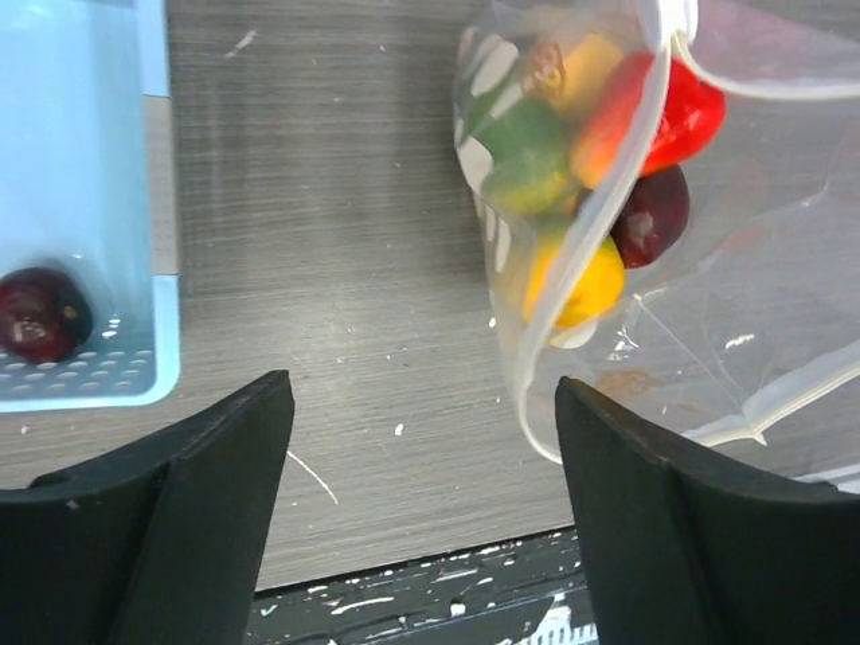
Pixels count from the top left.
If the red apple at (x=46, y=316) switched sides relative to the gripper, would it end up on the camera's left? no
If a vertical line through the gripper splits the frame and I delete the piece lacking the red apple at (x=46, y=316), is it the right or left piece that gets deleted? right
